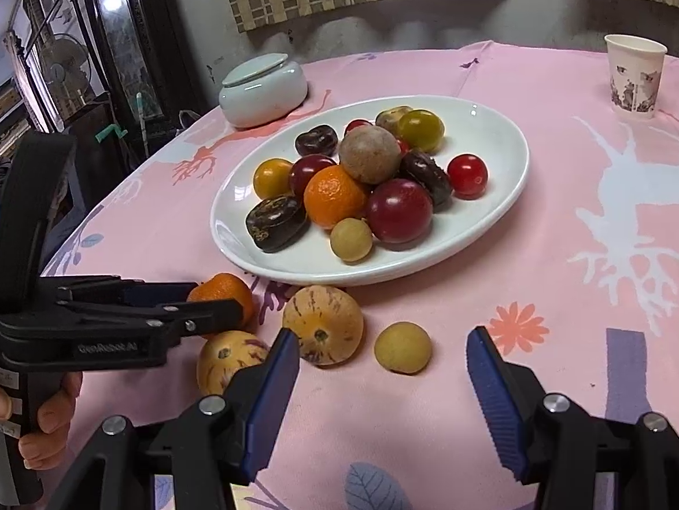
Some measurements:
Which direction, left or right, must x grow across the image so that the orange at (222,292) gets a larger x than the small yellow fruit at (402,347)?
(1) right
(2) left
Answer: 2
Between the orange at (222,292) and the small yellow fruit at (402,347), which would max() with key set to pixel x return, the small yellow fruit at (402,347) or the orange at (222,292)?
(1) the small yellow fruit
(2) the orange
Answer: 1
